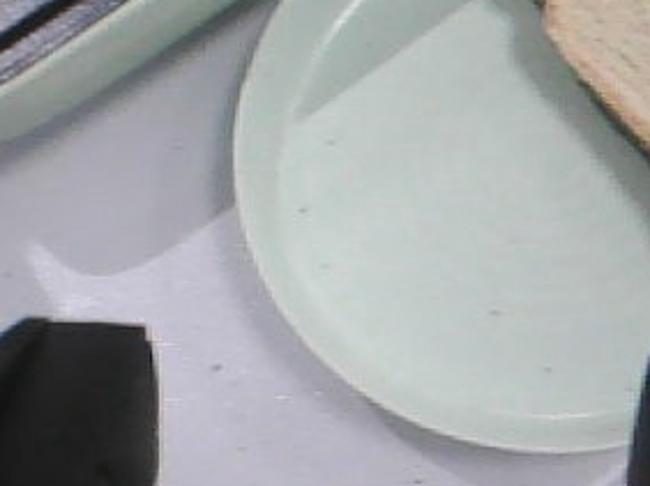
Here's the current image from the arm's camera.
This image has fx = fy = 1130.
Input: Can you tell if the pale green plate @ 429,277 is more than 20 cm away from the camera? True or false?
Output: true
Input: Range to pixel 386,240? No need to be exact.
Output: 33 cm
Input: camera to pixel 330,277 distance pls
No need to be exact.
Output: 33 cm
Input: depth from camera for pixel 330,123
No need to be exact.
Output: 35 cm
